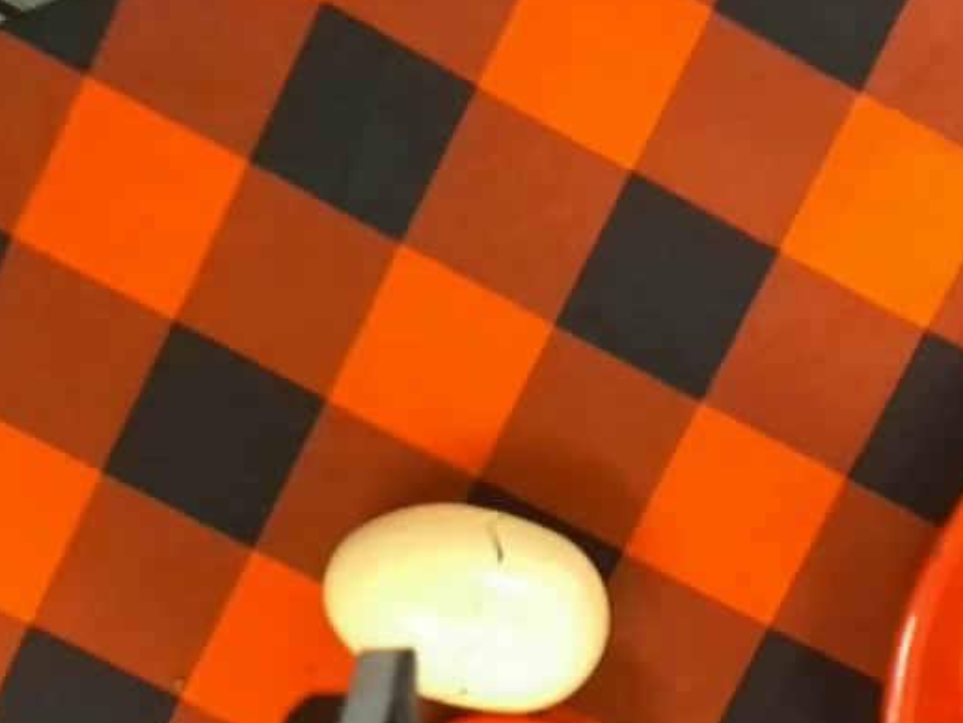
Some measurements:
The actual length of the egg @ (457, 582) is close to 0.064 m.
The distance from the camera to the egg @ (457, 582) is 0.291 m.
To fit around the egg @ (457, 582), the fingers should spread 0.042 m.
